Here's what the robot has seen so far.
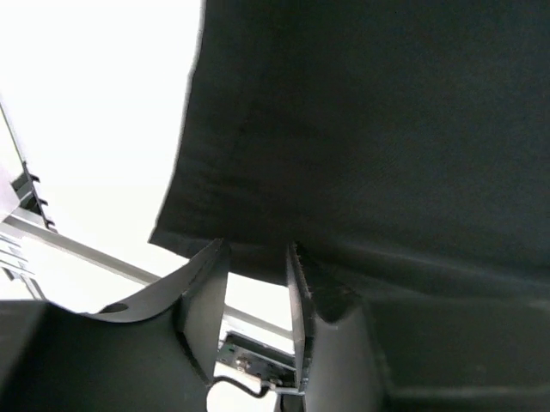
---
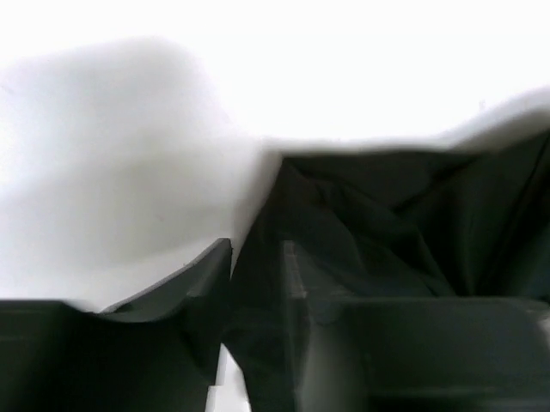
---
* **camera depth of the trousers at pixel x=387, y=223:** 7.6 in
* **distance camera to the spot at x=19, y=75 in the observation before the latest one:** 6.1 in
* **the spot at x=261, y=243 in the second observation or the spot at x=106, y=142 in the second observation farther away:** the spot at x=261, y=243 in the second observation
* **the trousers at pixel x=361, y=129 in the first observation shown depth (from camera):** 4.6 in
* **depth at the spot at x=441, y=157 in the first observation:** 4.6 in
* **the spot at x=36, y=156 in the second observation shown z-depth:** 5.9 in
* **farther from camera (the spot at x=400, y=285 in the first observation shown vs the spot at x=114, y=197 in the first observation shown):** the spot at x=114, y=197 in the first observation shown
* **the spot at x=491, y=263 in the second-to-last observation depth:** 5.7 in
